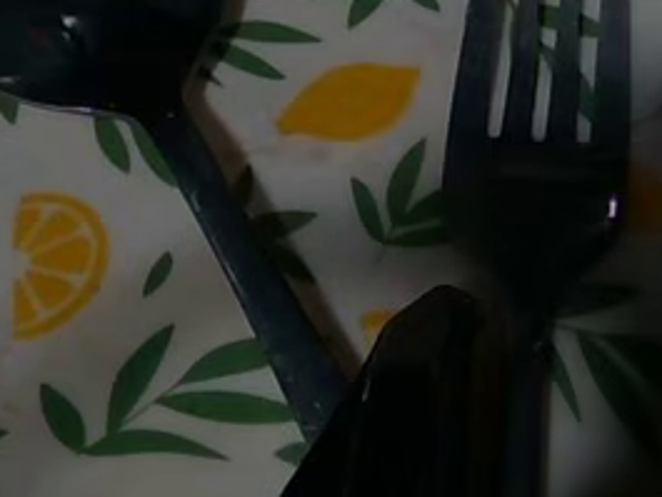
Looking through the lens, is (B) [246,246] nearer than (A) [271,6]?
Yes

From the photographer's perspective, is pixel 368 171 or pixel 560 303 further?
pixel 368 171

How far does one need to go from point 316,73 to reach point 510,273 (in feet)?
0.15

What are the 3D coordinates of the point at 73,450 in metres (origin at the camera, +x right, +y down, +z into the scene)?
(-0.029, 0.023, 0.123)

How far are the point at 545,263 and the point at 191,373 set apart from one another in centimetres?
4.4

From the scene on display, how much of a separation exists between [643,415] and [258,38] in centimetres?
7.6

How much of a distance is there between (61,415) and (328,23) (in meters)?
0.06

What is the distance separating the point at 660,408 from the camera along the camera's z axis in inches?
4.10

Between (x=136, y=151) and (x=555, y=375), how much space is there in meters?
0.07

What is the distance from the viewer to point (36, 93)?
13.9 centimetres

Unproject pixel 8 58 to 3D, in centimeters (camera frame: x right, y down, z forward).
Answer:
(-4.2, -2.5, 13.9)

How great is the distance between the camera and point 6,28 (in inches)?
5.39

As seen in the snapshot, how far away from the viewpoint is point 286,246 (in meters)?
0.13

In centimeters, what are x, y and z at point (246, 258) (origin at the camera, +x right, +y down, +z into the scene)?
(-1.0, 0.1, 12.3)

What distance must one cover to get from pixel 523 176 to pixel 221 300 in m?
0.04

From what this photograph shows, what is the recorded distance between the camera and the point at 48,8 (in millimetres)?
135

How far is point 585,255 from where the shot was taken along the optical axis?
0.11m

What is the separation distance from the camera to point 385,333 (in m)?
0.10

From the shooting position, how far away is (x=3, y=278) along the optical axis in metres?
0.14

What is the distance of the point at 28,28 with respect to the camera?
0.14 meters
